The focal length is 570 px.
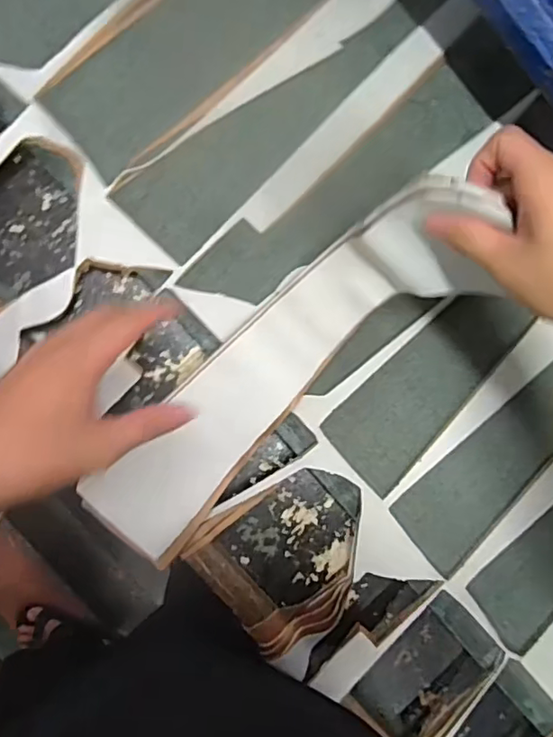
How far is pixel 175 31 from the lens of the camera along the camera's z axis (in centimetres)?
50.5

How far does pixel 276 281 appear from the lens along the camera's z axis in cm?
51.8

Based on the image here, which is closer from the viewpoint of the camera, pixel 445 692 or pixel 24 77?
pixel 24 77

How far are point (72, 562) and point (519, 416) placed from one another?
1.16m

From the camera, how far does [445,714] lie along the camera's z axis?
0.56 meters

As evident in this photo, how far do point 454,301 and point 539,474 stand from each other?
18.4 centimetres

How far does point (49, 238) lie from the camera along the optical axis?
51.5 cm

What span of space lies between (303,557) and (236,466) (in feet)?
0.39

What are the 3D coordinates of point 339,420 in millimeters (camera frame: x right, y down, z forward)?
(58, 47, 521)

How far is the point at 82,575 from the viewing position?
1.36 m

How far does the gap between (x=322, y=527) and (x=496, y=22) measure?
44.9cm

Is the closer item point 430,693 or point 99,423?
point 99,423

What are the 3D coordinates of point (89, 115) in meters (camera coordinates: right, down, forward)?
(-0.161, -0.218, 0.490)

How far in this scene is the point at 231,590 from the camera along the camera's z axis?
50.9cm

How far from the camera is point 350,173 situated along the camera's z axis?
52.4cm

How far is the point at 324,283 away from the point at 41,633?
119.7 cm

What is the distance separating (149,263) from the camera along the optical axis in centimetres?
49.7

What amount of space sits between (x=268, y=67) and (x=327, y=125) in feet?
0.25

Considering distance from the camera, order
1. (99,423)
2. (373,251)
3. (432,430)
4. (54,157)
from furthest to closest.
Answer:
1. (432,430)
2. (54,157)
3. (373,251)
4. (99,423)

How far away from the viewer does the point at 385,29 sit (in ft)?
1.71

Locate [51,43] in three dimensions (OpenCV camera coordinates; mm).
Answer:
(-196, -283, 495)

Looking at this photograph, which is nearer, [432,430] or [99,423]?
[99,423]

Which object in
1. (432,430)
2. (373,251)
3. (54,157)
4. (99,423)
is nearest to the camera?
(99,423)
